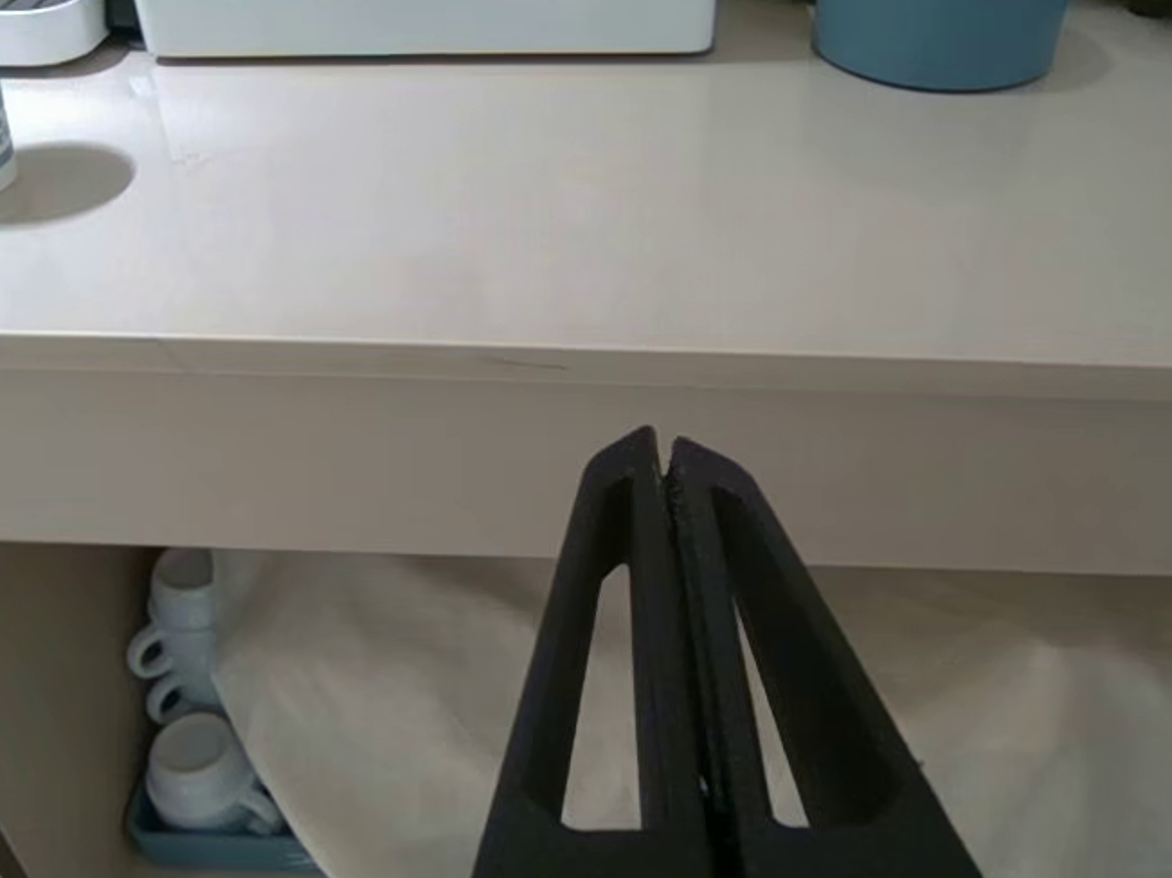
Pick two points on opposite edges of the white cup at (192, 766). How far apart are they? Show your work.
Physical size ≈ 7.8 cm
Edges: (168, 725), (228, 829)
Size in pixels = √((228 − 168)² + (829 − 725)²) = 120 px
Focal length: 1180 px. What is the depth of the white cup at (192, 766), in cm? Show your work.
Depth = focal length × physical size / size in pixels = 1180 × 7.8 / 120 = 76.7 cm
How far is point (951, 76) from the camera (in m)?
0.540
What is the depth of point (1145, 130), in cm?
51.7
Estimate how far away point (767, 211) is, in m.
0.458
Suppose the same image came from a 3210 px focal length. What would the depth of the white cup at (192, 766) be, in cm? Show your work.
Depth = focal length × physical size / size in pixels = 3210 × 7.8 / 120 = 208.7 cm
